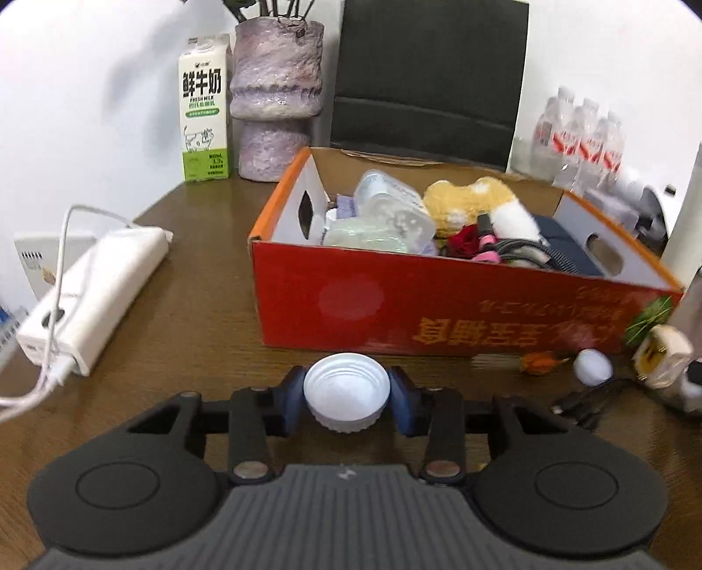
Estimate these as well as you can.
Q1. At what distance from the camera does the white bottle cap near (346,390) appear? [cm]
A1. 13.0 cm.

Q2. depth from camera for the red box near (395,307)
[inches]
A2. Estimated at 6.5 in.

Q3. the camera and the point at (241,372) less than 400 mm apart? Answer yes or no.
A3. yes

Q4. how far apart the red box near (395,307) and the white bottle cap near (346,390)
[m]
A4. 0.054 m

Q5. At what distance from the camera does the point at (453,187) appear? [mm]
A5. About 310 mm.

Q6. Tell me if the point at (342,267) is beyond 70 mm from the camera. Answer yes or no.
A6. yes

